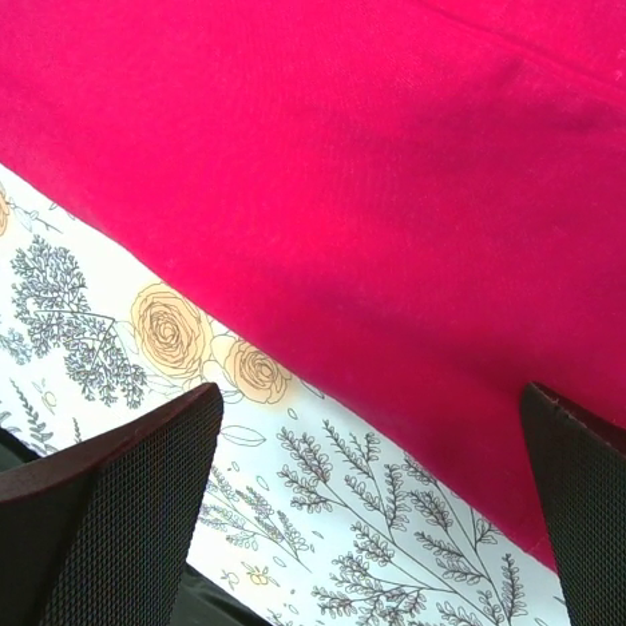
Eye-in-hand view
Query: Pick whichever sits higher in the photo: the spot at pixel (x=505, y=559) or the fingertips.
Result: the fingertips
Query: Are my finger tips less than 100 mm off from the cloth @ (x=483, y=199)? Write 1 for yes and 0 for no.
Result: 1
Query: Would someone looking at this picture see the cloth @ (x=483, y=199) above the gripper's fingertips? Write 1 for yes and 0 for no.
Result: 1
